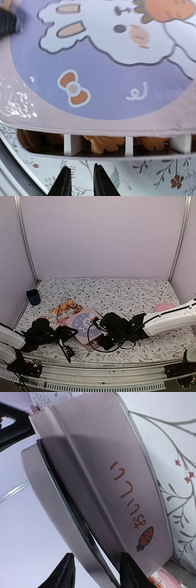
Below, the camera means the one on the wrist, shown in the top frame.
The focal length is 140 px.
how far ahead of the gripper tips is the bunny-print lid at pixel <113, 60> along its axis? Around 29 millimeters forward.
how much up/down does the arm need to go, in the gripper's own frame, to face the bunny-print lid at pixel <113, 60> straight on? I'd say 71 millimeters up.
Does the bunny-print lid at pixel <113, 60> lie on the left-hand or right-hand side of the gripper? I'd say right.
